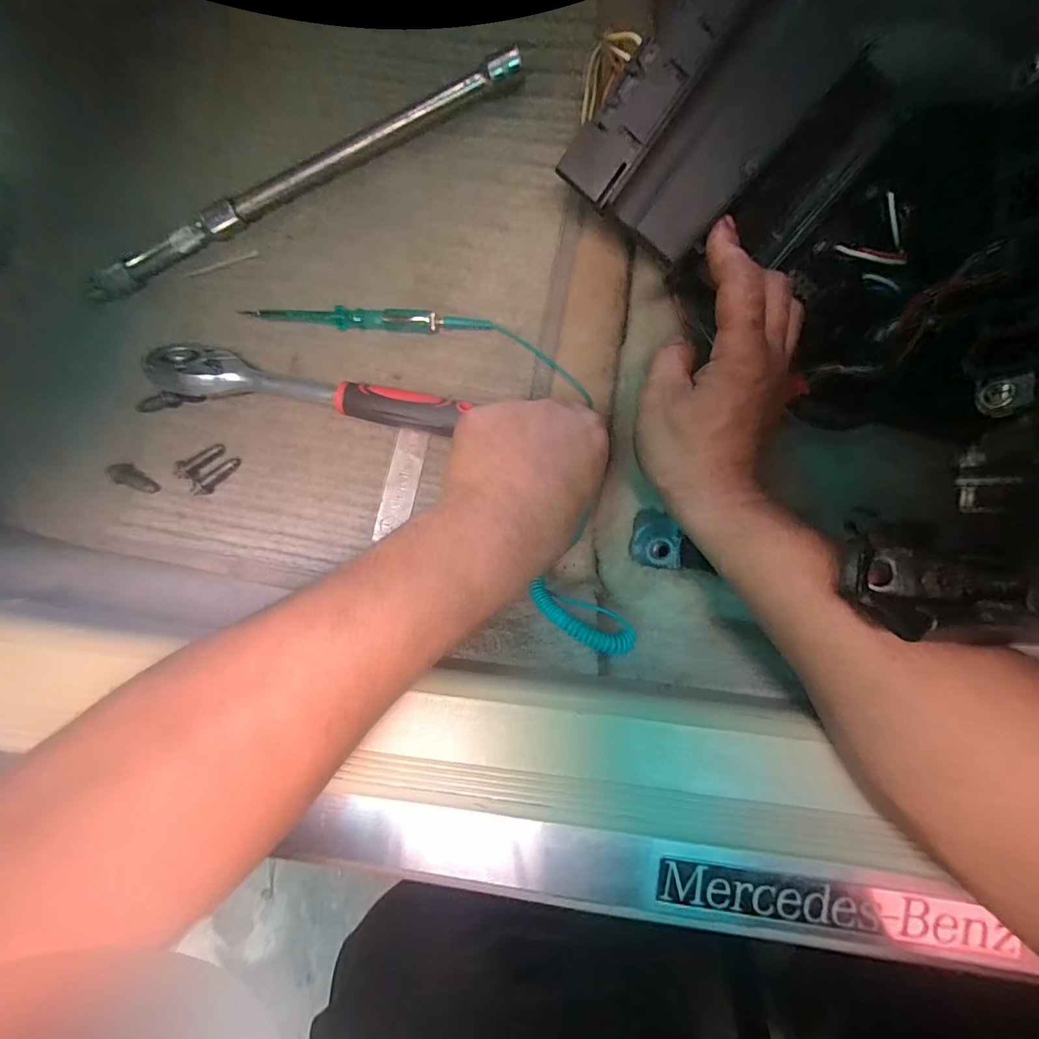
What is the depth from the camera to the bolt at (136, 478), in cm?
37.2
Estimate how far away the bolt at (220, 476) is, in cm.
35.8
